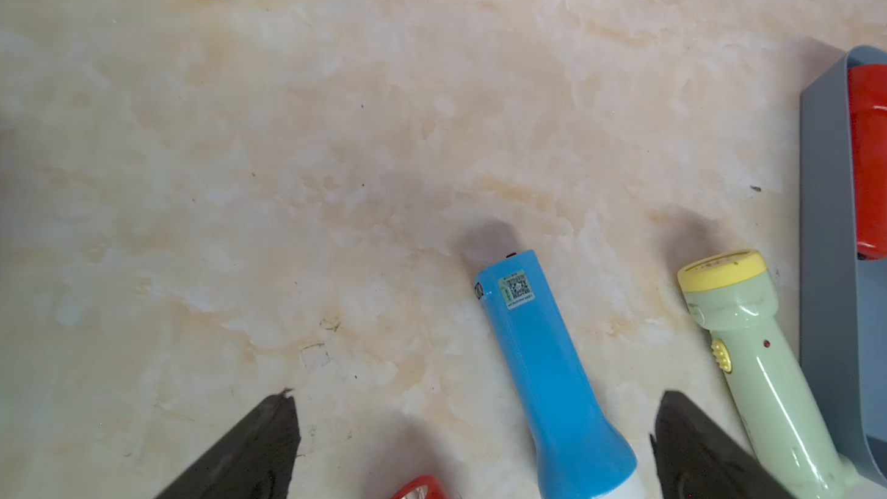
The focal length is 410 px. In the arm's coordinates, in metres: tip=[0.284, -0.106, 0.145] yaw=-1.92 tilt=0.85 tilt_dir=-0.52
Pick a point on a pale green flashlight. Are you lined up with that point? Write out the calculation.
Pale green flashlight: pixel (729, 291)
Spot straight below the gripper: (420, 386)
Offset right in the image ≈ 0.159 m
Offset up in the image ≈ 0.044 m
Image right, in the arm's axes = (cos(yaw), sin(yaw)) = (cos(-1.92), sin(-1.92)) = (-0.342, -0.940)
Image up, in the arm's axes = (-sin(yaw), cos(yaw)) = (0.940, -0.342)
Move = offset right * image right + offset up * image up = 0.159 * (-0.342, -0.940) + 0.044 * (0.940, -0.342) = (-0.013, -0.165) m
New position = tip + move = (0.284, -0.106) + (-0.013, -0.165) = (0.271, -0.271) m
Length of the move = sqrt((-0.013)^2 + (-0.165)^2) = 0.166 m
Lined up (within 0.02 m)? 0.166 >= 0.02, so no
